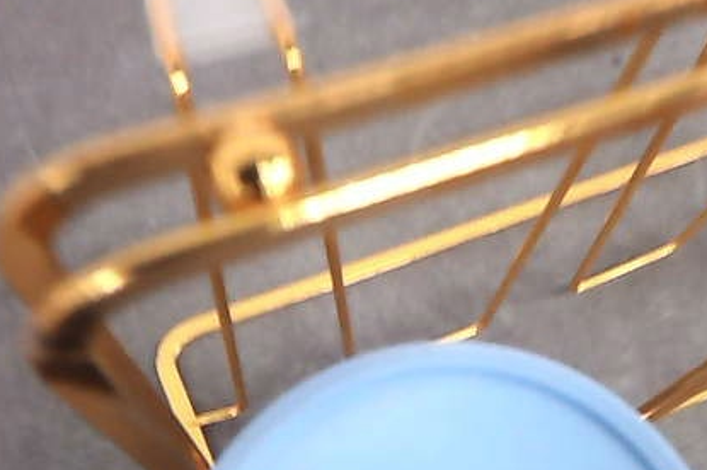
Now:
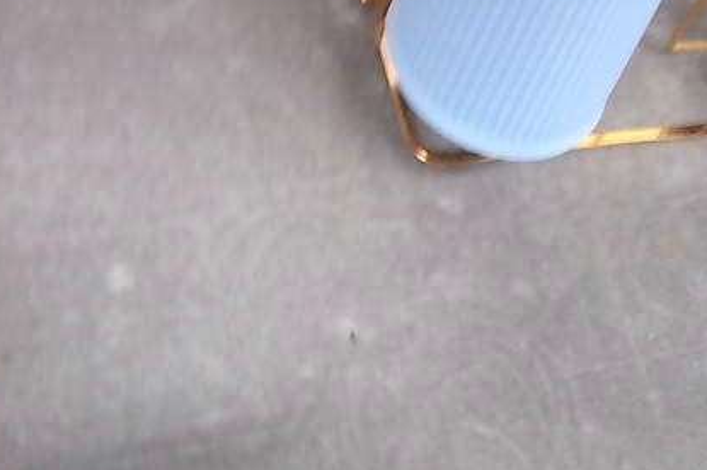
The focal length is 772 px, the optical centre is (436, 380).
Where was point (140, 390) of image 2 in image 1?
out of view
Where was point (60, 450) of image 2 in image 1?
out of view
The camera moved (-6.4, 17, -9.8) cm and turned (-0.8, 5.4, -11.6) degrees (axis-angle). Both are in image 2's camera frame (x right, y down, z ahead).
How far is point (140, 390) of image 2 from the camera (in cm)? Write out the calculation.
Match in image 1: out of view, so can't triangulate
Depth: about 25.6 cm
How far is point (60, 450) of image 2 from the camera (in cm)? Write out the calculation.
Match in image 1: out of view, so can't triangulate
Depth: about 24.4 cm
